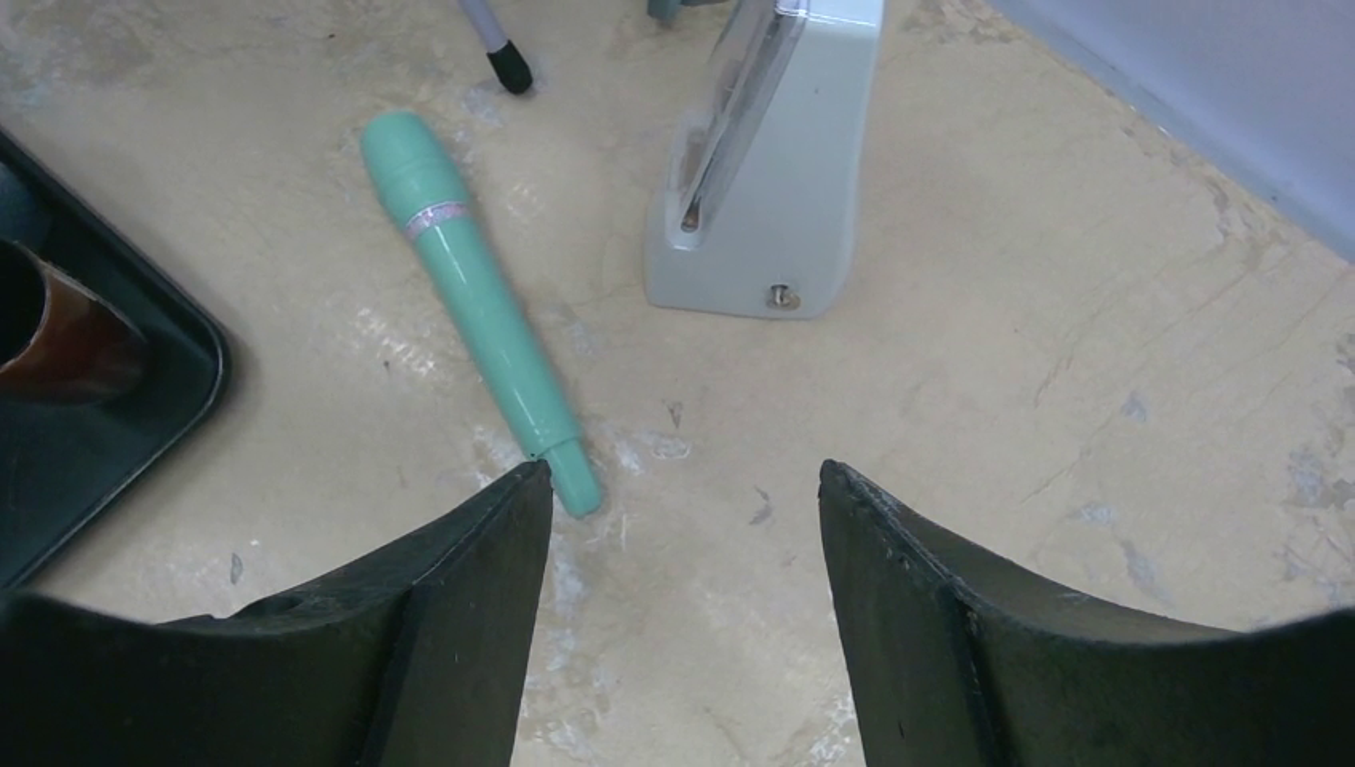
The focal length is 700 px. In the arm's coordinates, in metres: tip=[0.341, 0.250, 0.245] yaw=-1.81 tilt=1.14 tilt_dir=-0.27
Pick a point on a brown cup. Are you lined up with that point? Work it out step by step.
Brown cup: at (72, 347)
Where the gripper would land, going straight down: (651, 583)
Error right in the picture ~ -0.258 m
Error up in the picture ~ 0.092 m
Picture right, in the arm's axes = (cos(yaw), sin(yaw)) = (cos(-1.81), sin(-1.81)) = (-0.237, -0.972)
Picture up, in the arm's axes = (-sin(yaw), cos(yaw)) = (0.972, -0.237)
Move = error right * picture right + error up * picture up = -0.258 * (-0.237, -0.972) + 0.092 * (0.972, -0.237) = (0.151, 0.229) m
Goal = tip + move = (0.341, 0.250) + (0.151, 0.229) = (0.492, 0.479) m
Distance to move = sqrt(0.151**2 + 0.229**2) = 0.274 m
Lined up (within 0.02 m)? 0.274 >= 0.02, so no
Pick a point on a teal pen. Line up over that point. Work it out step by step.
Teal pen: at (411, 168)
Where the gripper would land, going straight down: (651, 583)
Error right in the picture ~ -0.131 m
Error up in the picture ~ 0.202 m
Picture right, in the arm's axes = (cos(yaw), sin(yaw)) = (cos(-1.81), sin(-1.81)) = (-0.237, -0.972)
Picture up, in the arm's axes = (-sin(yaw), cos(yaw)) = (0.972, -0.237)
Move = error right * picture right + error up * picture up = -0.131 * (-0.237, -0.972) + 0.202 * (0.972, -0.237) = (0.227, 0.079) m
Goal = tip + move = (0.341, 0.250) + (0.227, 0.079) = (0.568, 0.329) m
Distance to move = sqrt(0.227**2 + 0.079**2) = 0.240 m
Lined up before moving (within 0.02 m)? 0.240 >= 0.02, so no
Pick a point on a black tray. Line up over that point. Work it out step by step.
Black tray: at (77, 451)
Where the gripper would land, going straight down: (651, 583)
Error right in the picture ~ -0.296 m
Error up in the picture ~ 0.062 m
Picture right, in the arm's axes = (cos(yaw), sin(yaw)) = (cos(-1.81), sin(-1.81)) = (-0.237, -0.972)
Picture up, in the arm's axes = (-sin(yaw), cos(yaw)) = (0.972, -0.237)
Move = error right * picture right + error up * picture up = -0.296 * (-0.237, -0.972) + 0.062 * (0.972, -0.237) = (0.130, 0.273) m
Goal = tip + move = (0.341, 0.250) + (0.130, 0.273) = (0.471, 0.523) m
Distance to move = sqrt(0.130**2 + 0.273**2) = 0.302 m
Lined up before moving (within 0.02 m)? 0.302 >= 0.02, so no
